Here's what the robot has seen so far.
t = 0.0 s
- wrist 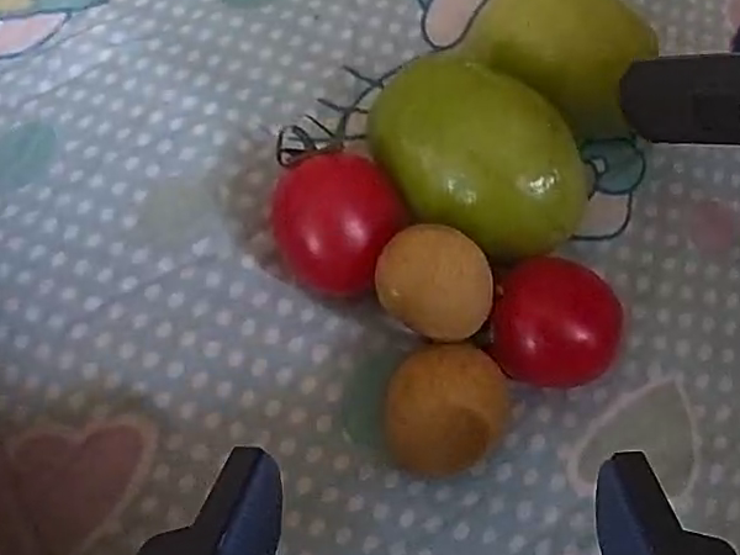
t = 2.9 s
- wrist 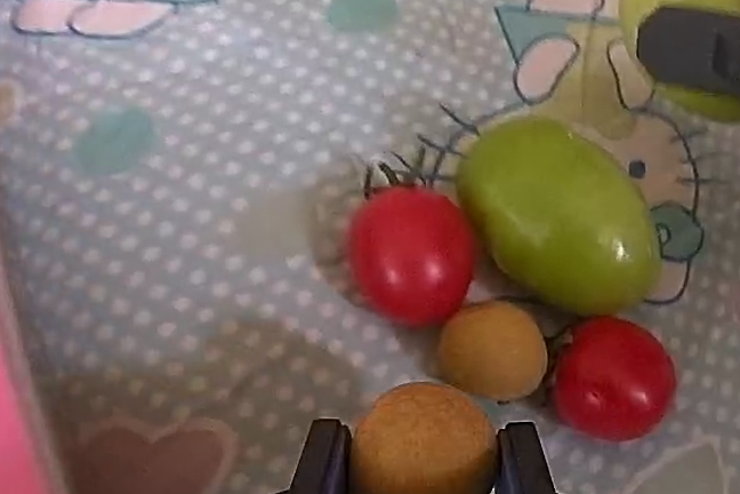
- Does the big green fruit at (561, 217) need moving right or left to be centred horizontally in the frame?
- Left
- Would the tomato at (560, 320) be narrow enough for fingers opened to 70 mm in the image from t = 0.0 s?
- Yep
